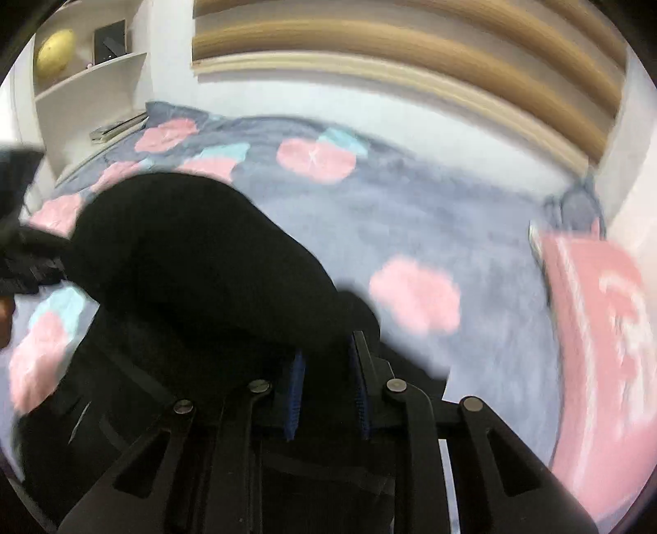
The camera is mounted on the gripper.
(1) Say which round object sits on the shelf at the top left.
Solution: A yellow ball-like object
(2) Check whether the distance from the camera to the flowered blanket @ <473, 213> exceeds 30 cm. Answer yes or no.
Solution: yes
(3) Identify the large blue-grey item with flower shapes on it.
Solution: It is a flowered blanket or bedspread covering a bed.
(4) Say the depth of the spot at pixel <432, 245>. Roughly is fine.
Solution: 49 cm
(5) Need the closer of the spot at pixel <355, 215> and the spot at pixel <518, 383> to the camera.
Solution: the spot at pixel <518, 383>
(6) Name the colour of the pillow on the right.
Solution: Pink and white
